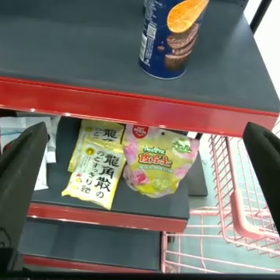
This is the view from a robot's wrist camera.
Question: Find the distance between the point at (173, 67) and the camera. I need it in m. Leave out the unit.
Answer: 0.324

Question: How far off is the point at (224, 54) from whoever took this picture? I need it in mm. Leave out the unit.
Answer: 397

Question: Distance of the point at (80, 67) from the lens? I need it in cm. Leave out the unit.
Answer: 33.0

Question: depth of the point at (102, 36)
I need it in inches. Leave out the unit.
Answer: 15.3

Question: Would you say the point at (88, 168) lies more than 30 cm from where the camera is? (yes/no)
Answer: Yes

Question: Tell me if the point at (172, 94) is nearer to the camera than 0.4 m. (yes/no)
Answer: Yes

